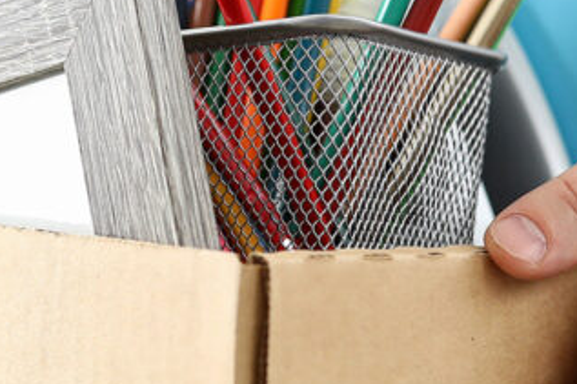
Can you tell how far the mesh pencil holder is from the camera, in centimetres? Reply in plain English. -> About 46.3 cm from the camera.
From this vantage point, how far off is the colored pencil at (x=259, y=70), in centimetres? Reply in plain English. -> The depth is 45.5 cm.
Measured side to side, is the mesh pencil holder larger than 7 cm? -> Yes
